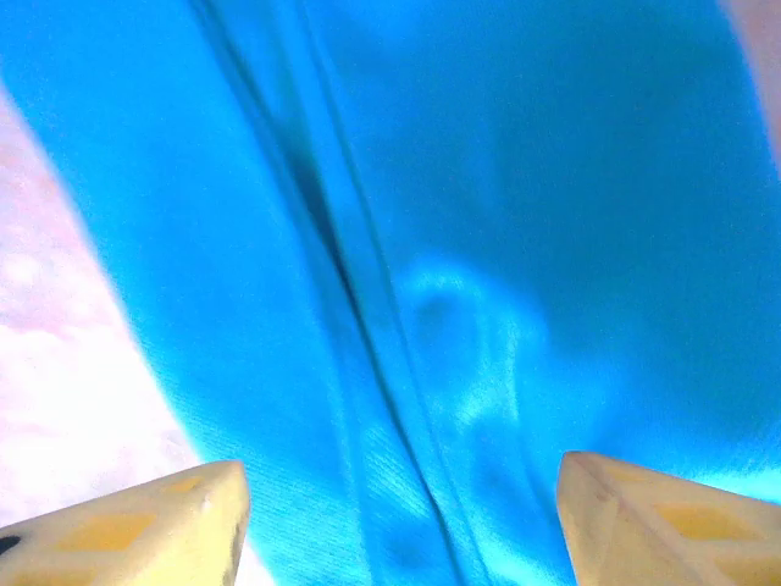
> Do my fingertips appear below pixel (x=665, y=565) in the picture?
No.
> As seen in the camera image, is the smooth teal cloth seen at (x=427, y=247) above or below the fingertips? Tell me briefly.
The smooth teal cloth seen at (x=427, y=247) appears above the fingertips in the camera image.
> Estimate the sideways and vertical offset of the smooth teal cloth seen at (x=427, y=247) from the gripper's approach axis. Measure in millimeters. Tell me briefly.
It's 9 mm right and 21 mm up.
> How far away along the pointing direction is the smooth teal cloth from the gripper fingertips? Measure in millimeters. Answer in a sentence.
Along the gripper's pointing direction, the smooth teal cloth lies ahead of the fingertips by 76 mm.
